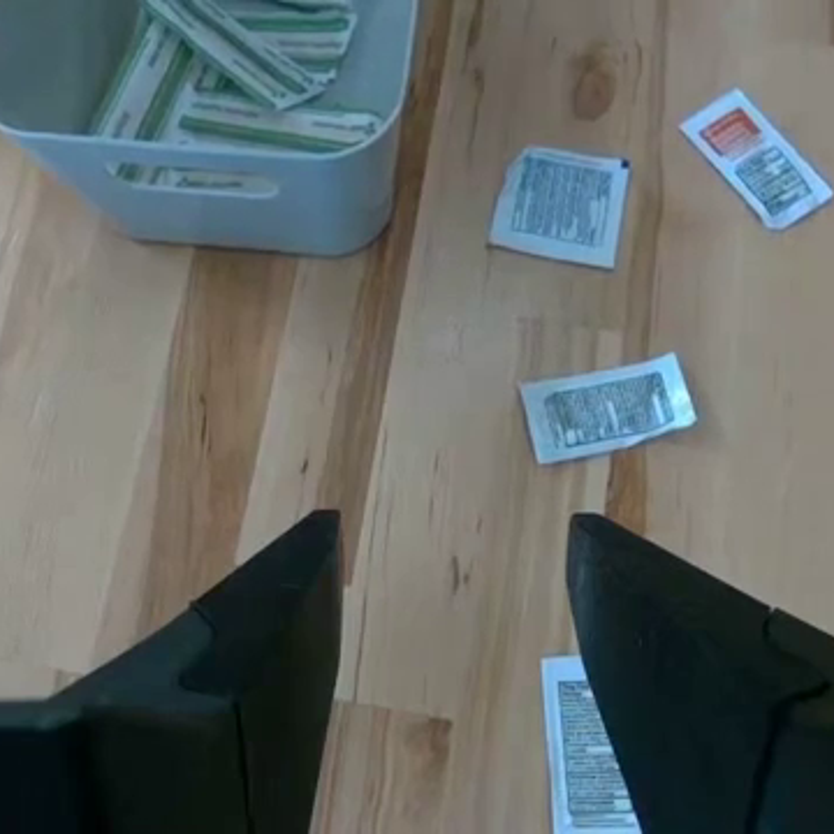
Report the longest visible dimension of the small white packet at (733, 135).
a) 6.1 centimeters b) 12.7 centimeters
a
